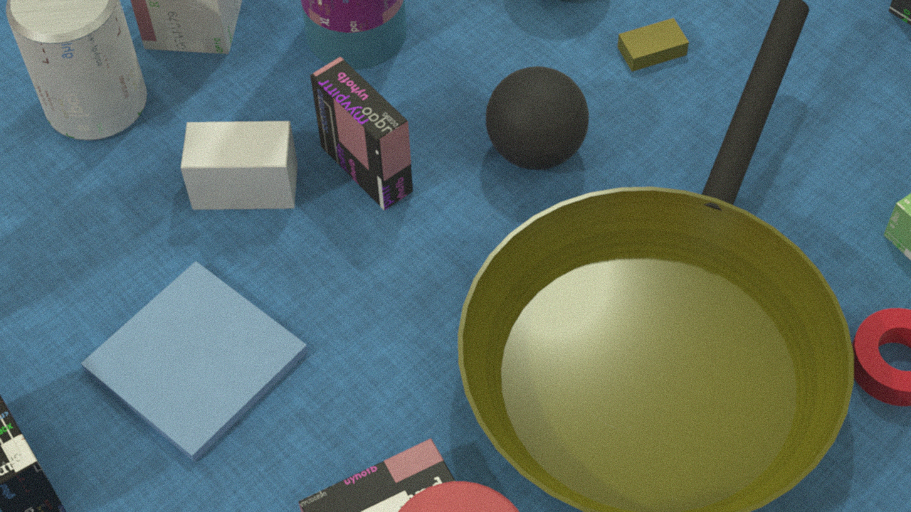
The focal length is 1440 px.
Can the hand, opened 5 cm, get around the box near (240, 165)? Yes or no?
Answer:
No.
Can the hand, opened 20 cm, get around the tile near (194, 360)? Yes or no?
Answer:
Yes.
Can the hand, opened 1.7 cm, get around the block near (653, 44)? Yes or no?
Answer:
No.
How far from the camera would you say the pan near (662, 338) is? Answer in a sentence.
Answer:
The camera sees the pan near (662, 338) at a depth of 92.7 cm.
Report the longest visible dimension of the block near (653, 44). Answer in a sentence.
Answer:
The real-world length of the block near (653, 44) comes to approximately 4.9 cm.
